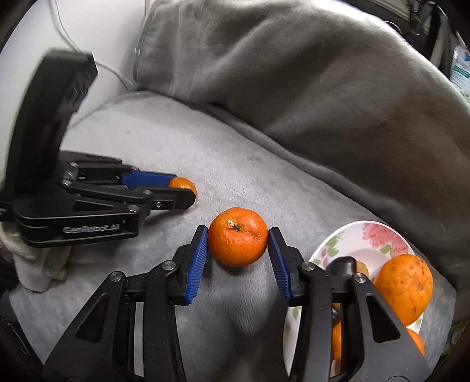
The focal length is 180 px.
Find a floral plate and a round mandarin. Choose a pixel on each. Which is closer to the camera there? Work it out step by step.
Floral plate: pixel (373, 234), depth: about 13.7 cm
Round mandarin: pixel (238, 236), depth: about 10.7 cm
Comparison: 10.7 < 13.7
Answer: round mandarin
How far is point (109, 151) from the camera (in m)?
0.20
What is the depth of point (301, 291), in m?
0.07
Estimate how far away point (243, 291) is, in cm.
12.6
